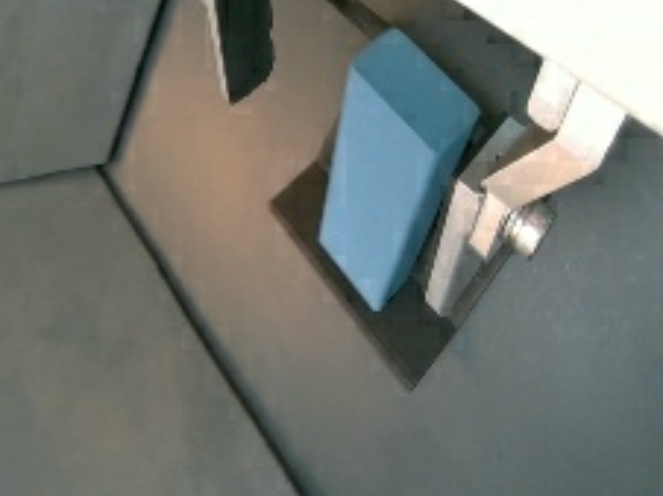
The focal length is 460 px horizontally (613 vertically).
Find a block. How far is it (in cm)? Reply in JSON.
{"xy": [406, 127], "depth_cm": 18.2}
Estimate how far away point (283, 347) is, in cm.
33.6
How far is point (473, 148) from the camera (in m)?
0.22
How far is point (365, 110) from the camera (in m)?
0.20
